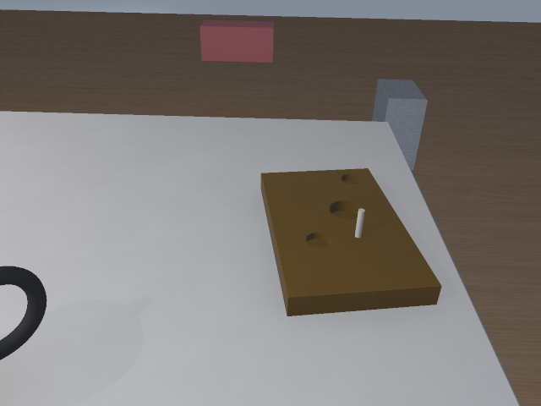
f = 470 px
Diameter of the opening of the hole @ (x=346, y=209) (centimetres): 3 centimeters
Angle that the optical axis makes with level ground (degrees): 32 degrees
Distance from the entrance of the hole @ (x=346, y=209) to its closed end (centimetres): 1 centimeter
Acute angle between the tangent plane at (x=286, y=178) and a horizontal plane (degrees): 0 degrees
